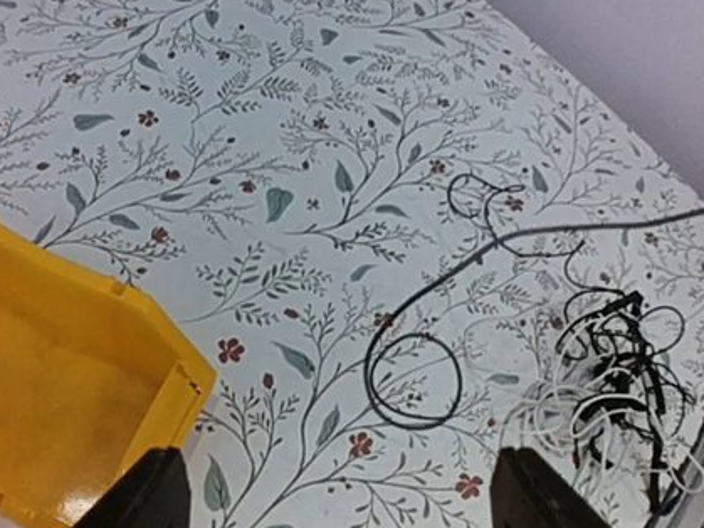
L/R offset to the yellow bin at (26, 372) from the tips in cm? Left 17.9 centimeters
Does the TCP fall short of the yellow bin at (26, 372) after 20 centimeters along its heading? No
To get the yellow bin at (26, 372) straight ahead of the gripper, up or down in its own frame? Down
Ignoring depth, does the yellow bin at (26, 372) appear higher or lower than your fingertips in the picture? Higher
